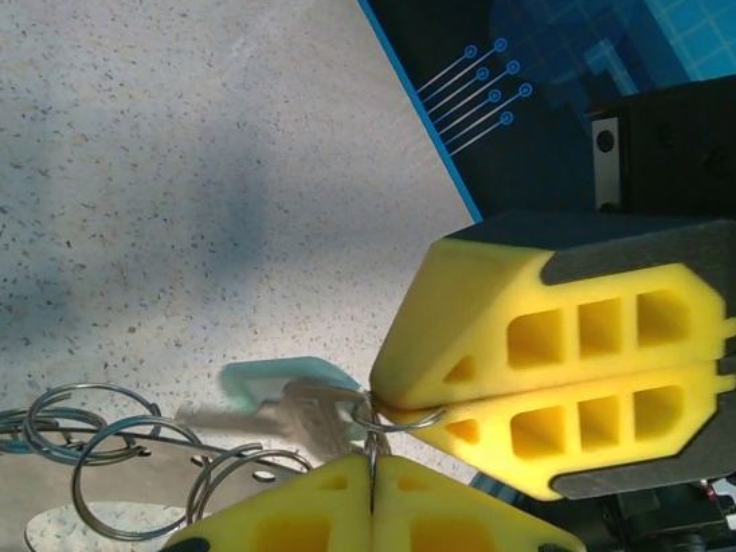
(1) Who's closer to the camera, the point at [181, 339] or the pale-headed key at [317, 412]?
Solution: the pale-headed key at [317, 412]
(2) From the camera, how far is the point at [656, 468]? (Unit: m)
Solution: 0.10 meters
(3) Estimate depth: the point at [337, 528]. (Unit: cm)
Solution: 7 centimeters
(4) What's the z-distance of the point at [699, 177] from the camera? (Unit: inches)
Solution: 5 inches
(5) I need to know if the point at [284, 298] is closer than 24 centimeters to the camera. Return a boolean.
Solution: false
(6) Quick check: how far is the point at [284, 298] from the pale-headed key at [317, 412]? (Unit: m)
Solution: 0.24 meters
